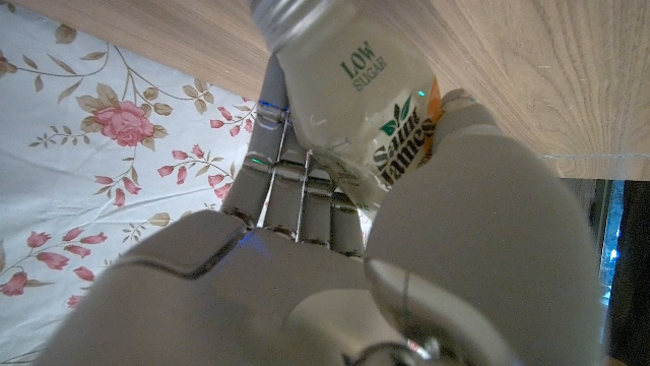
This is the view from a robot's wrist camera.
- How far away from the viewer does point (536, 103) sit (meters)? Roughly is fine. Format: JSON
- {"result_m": 0.24}
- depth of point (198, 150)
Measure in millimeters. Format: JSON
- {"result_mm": 349}
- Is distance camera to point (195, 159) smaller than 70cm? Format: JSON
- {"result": true}
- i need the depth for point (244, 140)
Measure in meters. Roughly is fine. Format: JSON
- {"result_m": 0.38}
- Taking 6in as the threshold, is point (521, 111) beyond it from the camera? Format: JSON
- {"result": true}
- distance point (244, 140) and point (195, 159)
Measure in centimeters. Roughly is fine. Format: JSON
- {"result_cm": 8}
